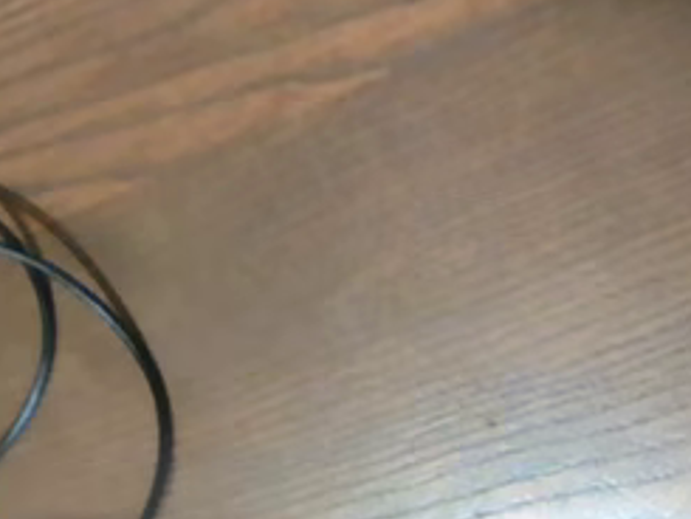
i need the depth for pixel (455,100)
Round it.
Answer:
0.32 m.
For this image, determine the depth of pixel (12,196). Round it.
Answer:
0.38 m.
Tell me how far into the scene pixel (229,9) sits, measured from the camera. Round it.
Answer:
0.35 m.
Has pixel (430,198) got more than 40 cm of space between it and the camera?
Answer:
No.
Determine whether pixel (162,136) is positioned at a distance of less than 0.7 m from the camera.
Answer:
Yes.
